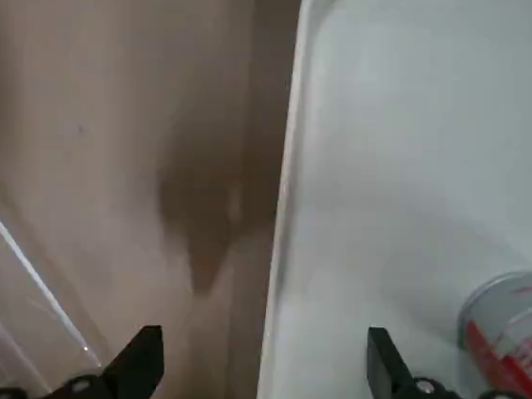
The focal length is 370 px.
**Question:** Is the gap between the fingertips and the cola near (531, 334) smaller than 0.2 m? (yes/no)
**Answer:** Yes.

